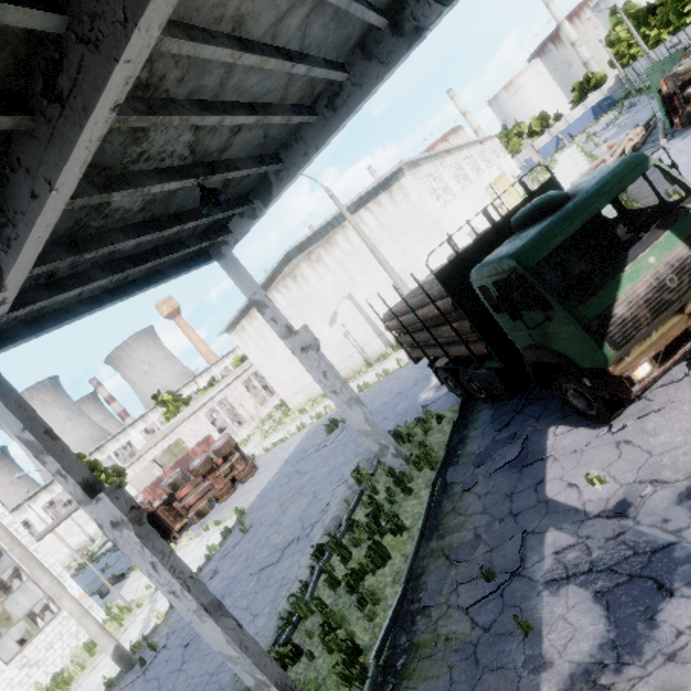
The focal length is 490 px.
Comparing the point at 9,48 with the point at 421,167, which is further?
the point at 421,167

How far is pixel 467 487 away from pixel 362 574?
2859mm

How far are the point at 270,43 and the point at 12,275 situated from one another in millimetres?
5022

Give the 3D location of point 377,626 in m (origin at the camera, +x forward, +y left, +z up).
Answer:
(8.26, -0.56, -4.96)

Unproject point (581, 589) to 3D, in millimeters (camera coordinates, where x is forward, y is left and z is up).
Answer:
(6249, -3048, -3178)

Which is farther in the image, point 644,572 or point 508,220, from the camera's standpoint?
point 508,220

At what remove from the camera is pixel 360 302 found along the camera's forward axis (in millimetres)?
30404

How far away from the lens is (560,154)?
75.2 m

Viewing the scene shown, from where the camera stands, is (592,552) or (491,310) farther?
(491,310)

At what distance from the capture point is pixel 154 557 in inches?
280

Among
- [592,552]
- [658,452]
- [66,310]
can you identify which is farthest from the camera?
[66,310]

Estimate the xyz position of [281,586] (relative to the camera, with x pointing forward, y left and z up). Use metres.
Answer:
(12.21, 1.68, -6.32)

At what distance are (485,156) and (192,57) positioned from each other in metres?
52.3

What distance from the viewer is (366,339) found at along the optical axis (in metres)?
31.2

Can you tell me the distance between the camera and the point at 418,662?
6.91 meters

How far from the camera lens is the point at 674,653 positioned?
192 inches

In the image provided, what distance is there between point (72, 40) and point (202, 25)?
2265 millimetres

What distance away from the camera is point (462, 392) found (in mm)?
14627

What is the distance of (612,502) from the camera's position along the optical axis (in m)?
7.27

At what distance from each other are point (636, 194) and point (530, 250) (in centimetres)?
1855

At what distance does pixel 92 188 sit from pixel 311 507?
12236 millimetres

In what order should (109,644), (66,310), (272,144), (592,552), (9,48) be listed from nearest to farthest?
(9,48), (592,552), (66,310), (272,144), (109,644)

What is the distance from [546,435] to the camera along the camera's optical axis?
1011cm
